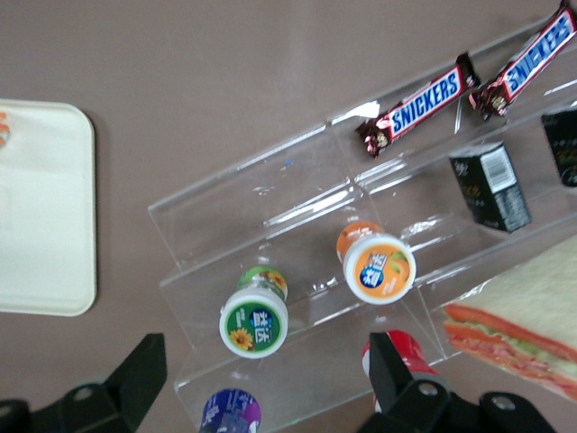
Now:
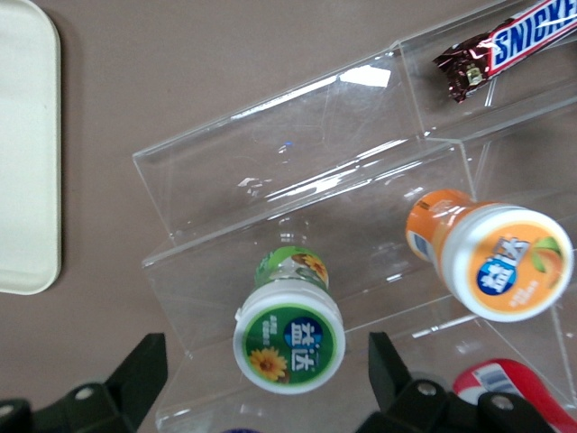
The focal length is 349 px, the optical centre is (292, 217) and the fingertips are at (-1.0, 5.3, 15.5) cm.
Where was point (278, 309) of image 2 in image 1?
[245, 304]
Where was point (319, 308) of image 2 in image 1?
[269, 302]
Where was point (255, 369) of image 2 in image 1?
[234, 343]
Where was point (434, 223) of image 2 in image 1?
[346, 245]
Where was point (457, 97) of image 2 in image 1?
[374, 154]
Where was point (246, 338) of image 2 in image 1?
[227, 324]
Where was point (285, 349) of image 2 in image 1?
[251, 329]
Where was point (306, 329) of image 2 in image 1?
[262, 316]
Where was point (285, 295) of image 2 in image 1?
[248, 295]
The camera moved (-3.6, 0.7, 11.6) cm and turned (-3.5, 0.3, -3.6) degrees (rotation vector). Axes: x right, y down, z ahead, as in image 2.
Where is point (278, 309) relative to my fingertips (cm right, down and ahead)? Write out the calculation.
In image 1: (245, 304)
Lens distortion: small
Corrected for the turn = (245, 304) rotated by (3.5, -0.3, 3.6) degrees = (239, 279)
Disparity in x = 239 - 278 = -39 px
Pixels from centre = 239 - 292 = -53 px
Depth = (focal length × move right - pixels from centre × move ahead) / disparity = (349 × (-3.6) - (-53) × 11.6) / (-39) = (-1256.4 - (-614.8)) / (-39) = -641.6 / (-39) = 16.5 cm
Right of the camera = (x - centre x) × depth / focal length = (278 - 292) × 16.5 / 349 = -0.7 cm
Down from the camera = (y - centre y) × depth / focal length = (309 - 217) × 16.5 / 349 = 4.3 cm
Offset = (right, down, depth) - fingertips = (-0.7, 4.3, 16.5) - (-1.0, 5.3, 15.5) = (0.3, -1.0, 1.0) cm
Is that point where the fingertips would close? maybe
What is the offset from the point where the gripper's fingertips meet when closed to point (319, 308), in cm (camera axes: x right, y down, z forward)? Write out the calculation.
In image 1: (269, 302)
Lens distortion: small
Corrected for the turn = (269, 302) rotated by (3.5, -0.3, 3.6) degrees = (263, 278)
Disparity in x = 263 - 319 = -56 px
Pixels from centre = 263 - 292 = -29 px
Depth = (focal length × move right - pixels from centre × move ahead) / disparity = (349 × (-3.6) - (-29) × 11.6) / (-56) = (-1256.4 - (-336.4)) / (-56) = -920 / (-56) = 16.4 cm
Right of the camera = (x - centre x) × depth / focal length = (319 - 292) × 16.4 / 349 = 1.3 cm
Down from the camera = (y - centre y) × depth / focal length = (308 - 217) × 16.4 / 349 = 4.3 cm
Offset = (right, down, depth) - fingertips = (1.3, 4.3, 16.4) - (-1.0, 5.3, 15.5) = (2.3, -1.0, 0.9) cm
Is that point where the fingertips would close? maybe
